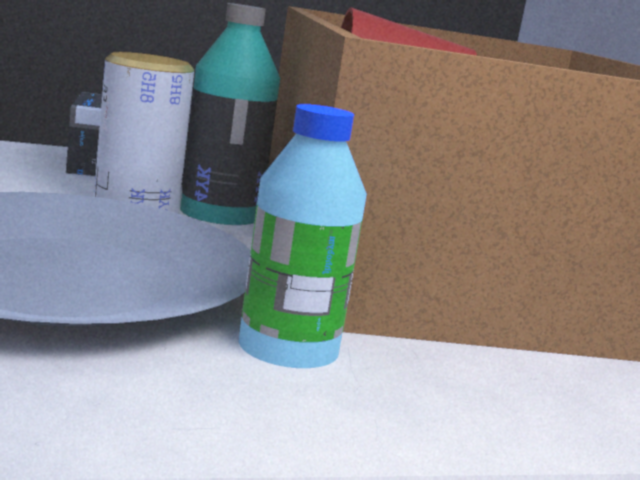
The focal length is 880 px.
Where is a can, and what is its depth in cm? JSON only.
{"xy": [143, 129], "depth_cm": 64.7}
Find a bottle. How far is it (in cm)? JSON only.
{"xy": [304, 245], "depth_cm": 44.6}
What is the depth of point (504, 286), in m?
0.527
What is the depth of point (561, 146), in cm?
50.5
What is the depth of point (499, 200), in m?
0.510
